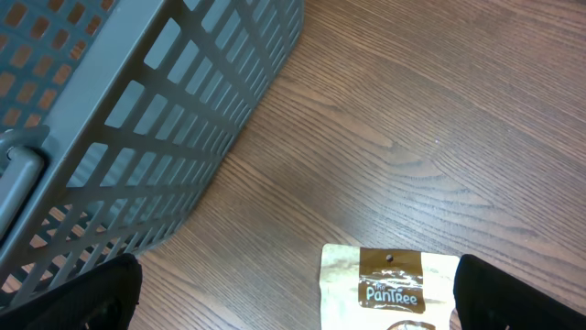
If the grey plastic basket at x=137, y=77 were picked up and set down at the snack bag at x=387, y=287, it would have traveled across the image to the right.
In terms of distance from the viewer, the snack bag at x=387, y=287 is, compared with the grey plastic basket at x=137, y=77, farther.
